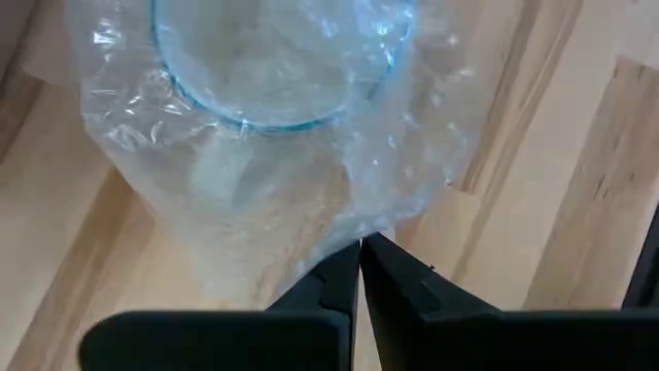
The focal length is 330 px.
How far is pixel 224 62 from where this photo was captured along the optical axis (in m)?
0.194

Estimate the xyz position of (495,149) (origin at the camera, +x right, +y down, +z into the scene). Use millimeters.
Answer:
(100, -24, 203)

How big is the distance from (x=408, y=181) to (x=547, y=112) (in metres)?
0.099

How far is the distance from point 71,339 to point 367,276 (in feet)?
0.693

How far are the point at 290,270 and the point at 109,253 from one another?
11.5 cm

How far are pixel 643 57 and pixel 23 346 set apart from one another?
421 millimetres

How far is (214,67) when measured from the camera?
7.64 inches

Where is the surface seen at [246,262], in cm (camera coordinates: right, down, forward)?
(-5.1, 4.4, 19.9)

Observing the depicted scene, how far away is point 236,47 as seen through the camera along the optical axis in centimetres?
19.3

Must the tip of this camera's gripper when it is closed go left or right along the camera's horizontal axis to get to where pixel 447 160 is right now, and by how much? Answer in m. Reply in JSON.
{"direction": "right", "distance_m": 0.059}

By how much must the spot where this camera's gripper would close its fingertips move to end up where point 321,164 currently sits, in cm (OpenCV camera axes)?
(-1.6, -3.3, 7.9)

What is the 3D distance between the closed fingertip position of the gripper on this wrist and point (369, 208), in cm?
8.1

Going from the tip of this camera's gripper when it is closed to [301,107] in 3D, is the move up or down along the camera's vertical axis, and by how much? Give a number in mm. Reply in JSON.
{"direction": "up", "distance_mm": 64}

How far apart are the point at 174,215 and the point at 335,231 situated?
0.099 m

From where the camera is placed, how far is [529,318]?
35 millimetres

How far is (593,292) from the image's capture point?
0.630 ft

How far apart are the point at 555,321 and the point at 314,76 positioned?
0.571 feet

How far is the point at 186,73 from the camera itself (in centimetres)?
19.4

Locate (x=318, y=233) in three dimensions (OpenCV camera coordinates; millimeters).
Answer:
(-8, 26, 191)

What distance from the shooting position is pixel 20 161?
0.214 m

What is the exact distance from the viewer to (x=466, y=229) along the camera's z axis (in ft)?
0.652

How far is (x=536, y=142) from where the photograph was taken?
20.2 centimetres
